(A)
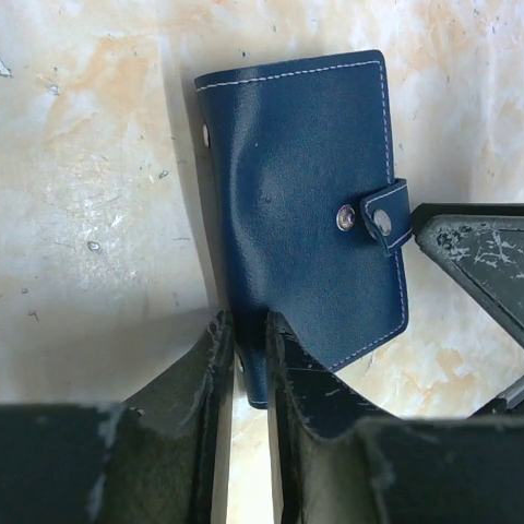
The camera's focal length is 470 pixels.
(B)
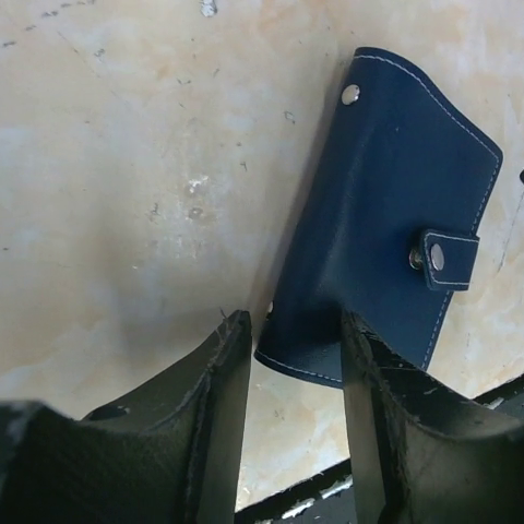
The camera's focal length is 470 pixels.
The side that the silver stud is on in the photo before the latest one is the right.
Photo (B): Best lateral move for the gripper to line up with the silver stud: right.
